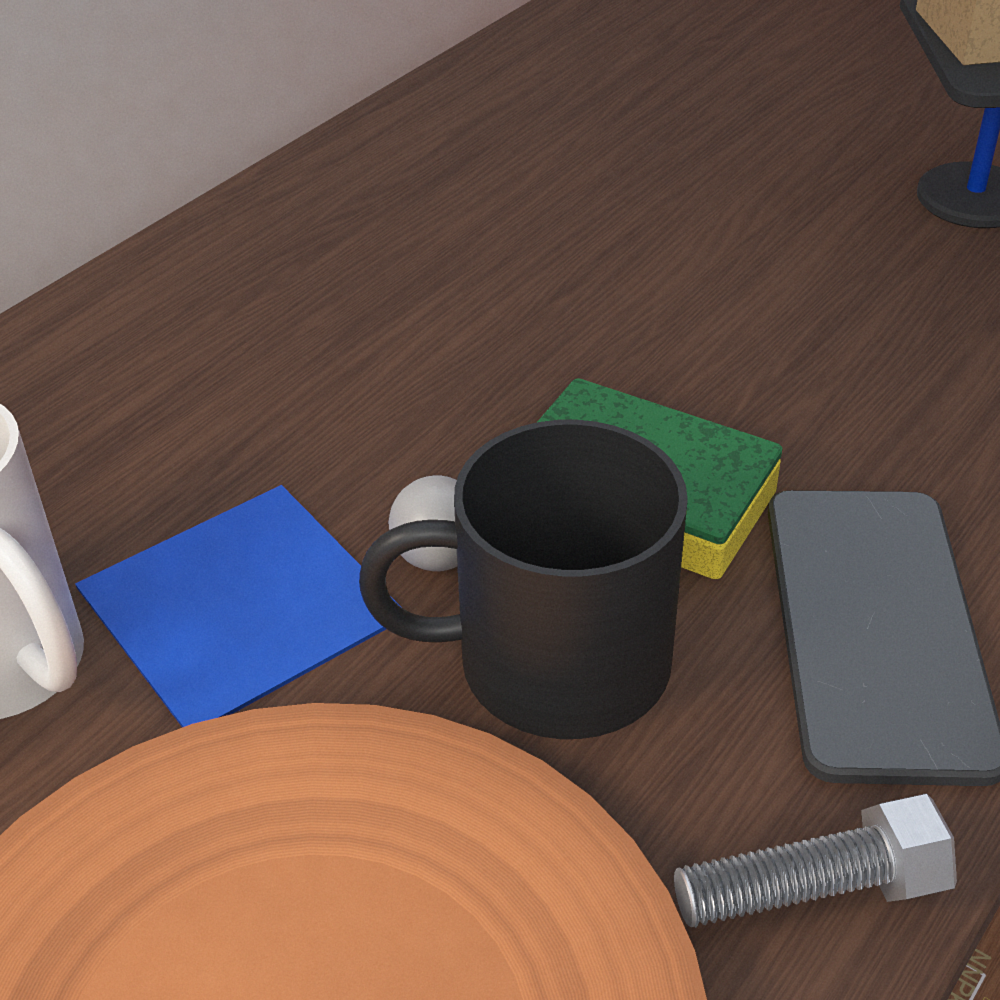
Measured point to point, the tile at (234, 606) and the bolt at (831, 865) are 26.0 centimeters apart.
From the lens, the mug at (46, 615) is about 49.1 centimeters away.
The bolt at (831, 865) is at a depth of 47.2 centimeters.
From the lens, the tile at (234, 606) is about 59.2 centimeters away.
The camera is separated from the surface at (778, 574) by 59.5 centimeters.
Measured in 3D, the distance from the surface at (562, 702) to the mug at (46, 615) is 18.4 centimeters.
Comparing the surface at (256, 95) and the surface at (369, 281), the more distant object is the surface at (256, 95).
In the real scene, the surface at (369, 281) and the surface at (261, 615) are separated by 24.6 centimeters, point to point.
